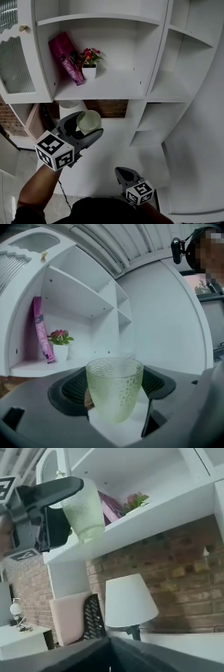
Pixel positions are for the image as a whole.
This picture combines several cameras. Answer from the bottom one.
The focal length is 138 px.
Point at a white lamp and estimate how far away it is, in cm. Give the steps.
Position in the image: (131, 600)
Opposite edges: (105, 606), (156, 606)
Apparent size = 156 − 105 = 51 px
Real size ≈ 18.6 cm
Distance from the camera = focal length × real size ÷ apparent size = 138 × 18.6 ÷ 51 = 50.3 cm
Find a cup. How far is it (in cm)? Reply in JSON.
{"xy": [84, 512], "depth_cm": 23.2}
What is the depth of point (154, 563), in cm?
61.5
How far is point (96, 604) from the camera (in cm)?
69.8
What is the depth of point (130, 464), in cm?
49.5
